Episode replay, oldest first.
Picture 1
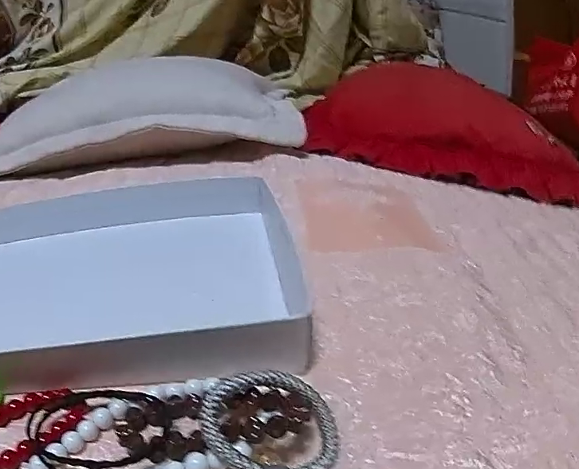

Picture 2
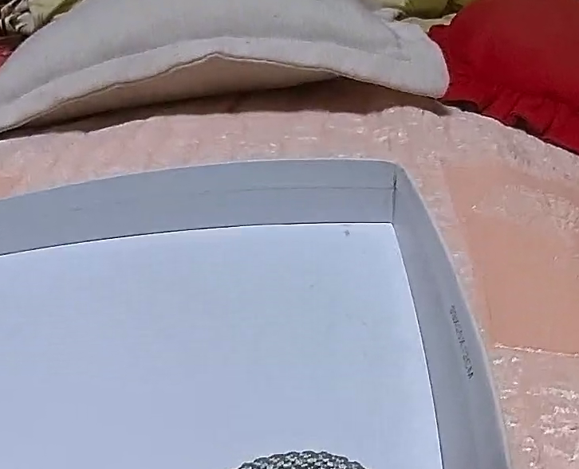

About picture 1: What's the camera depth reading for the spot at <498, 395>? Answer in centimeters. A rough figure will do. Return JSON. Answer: {"result_cm": 22}
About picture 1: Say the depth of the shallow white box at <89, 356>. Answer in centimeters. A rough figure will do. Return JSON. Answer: {"result_cm": 21}
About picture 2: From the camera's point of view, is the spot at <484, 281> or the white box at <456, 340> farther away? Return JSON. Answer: {"result": "spot at <484, 281>"}
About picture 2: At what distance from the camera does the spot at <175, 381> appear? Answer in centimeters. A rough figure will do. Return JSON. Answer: {"result_cm": 16}
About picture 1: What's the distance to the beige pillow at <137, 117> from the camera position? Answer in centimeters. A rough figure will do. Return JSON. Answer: {"result_cm": 53}
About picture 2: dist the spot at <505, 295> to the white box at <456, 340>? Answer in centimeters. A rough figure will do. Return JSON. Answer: {"result_cm": 6}
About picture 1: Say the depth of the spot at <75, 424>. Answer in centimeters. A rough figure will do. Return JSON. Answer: {"result_cm": 19}
